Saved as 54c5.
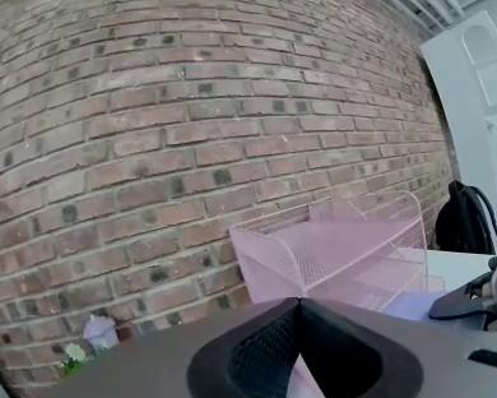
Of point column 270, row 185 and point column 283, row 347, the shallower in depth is point column 283, row 347.
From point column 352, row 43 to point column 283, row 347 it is 41.8in.
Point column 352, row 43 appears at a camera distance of 25.6in.
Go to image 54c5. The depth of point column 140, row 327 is 15.4in.
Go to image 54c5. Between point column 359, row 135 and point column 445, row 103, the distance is 37.7in.
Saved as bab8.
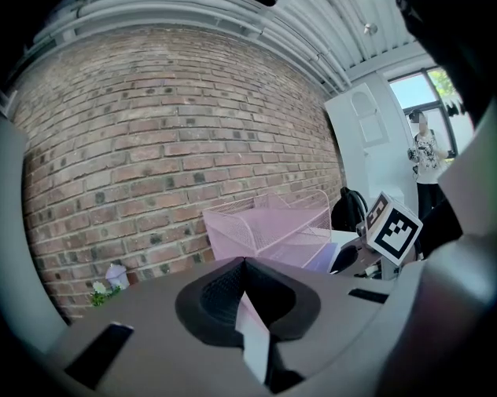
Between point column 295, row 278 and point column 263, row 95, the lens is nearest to point column 295, row 278.
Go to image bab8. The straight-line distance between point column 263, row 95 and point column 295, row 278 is 35.1in.
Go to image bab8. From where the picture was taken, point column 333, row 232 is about 21.9in away.
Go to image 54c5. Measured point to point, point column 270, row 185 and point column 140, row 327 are 18.4in apart.
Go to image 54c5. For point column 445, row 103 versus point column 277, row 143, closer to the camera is point column 277, row 143.
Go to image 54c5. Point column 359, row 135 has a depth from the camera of 23.8in.
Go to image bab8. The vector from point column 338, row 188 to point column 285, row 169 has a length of 33.5in.
